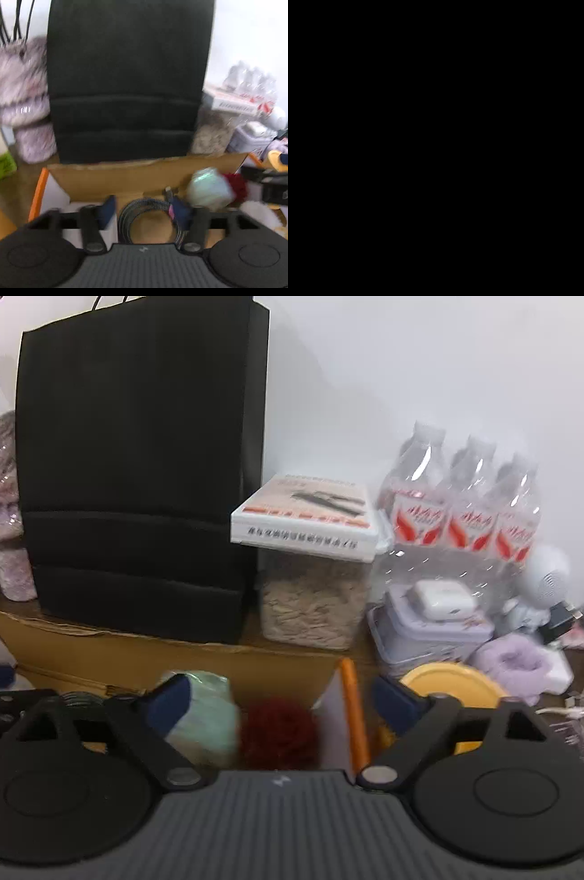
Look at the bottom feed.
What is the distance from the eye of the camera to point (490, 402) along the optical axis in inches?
10.70

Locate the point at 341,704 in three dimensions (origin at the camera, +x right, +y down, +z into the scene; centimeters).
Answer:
(3.1, 7.2, 19.6)

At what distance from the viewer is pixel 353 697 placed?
0.189m

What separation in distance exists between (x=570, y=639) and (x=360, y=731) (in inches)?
15.87

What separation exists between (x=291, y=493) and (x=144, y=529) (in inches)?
5.08

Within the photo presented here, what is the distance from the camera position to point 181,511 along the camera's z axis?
0.255 meters

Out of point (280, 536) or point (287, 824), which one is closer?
point (287, 824)

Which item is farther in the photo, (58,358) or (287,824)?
(58,358)

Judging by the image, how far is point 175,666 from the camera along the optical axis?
22.3 cm

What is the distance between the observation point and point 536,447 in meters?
0.287

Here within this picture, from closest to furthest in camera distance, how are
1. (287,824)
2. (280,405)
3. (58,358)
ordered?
(287,824) < (58,358) < (280,405)

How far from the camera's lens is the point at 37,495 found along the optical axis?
25.3cm

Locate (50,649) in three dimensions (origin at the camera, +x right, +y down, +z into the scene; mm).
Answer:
(-201, 51, 223)

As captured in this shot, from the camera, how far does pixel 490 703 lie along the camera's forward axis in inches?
7.23

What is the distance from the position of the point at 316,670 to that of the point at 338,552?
8.3 cm

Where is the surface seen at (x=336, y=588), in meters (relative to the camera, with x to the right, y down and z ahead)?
(0.039, 0.000, 0.290)

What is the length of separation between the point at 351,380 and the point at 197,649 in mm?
286

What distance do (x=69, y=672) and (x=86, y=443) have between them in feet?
0.644

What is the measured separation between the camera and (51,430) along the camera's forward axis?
221 mm

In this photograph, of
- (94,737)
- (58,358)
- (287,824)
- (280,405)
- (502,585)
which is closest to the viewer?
(287,824)

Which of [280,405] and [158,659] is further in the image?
[280,405]

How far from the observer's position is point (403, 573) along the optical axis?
0.325m

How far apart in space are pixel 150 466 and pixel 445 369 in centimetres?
30.0
